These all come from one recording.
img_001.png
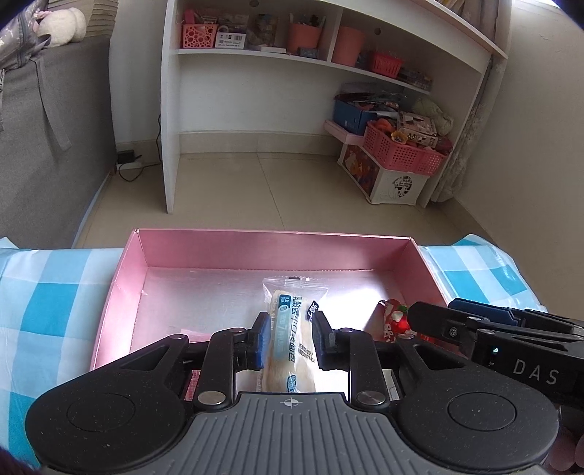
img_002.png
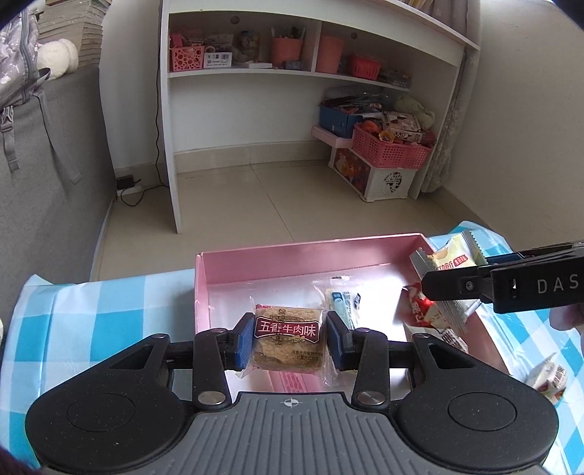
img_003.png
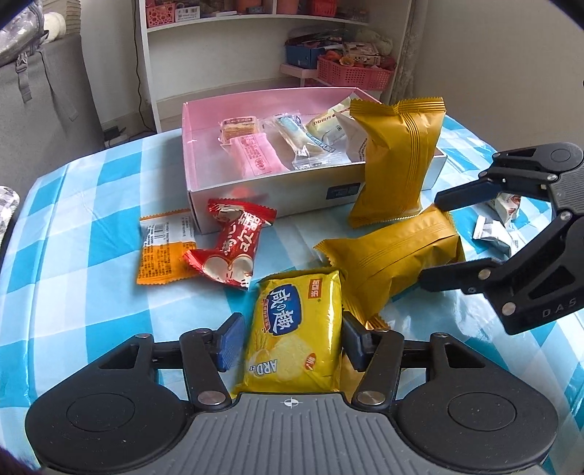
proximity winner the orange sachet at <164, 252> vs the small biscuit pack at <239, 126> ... The orange sachet
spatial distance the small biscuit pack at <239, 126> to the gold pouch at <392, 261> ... 23.0cm
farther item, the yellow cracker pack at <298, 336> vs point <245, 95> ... Point <245, 95>
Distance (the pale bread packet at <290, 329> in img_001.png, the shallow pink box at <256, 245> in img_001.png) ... 8.2cm
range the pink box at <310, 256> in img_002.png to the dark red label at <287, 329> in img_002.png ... 14.5cm
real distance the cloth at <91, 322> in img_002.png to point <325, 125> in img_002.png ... 113.9cm
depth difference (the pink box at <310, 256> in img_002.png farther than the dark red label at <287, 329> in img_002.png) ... 13.9cm
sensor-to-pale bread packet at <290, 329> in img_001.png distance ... 16.7cm
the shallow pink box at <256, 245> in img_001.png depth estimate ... 22.2cm
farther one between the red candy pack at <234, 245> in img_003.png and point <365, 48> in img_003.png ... Point <365, 48> in img_003.png
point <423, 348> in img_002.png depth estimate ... 8.1cm
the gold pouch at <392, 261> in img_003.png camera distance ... 16.4cm
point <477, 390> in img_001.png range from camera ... 5.4cm
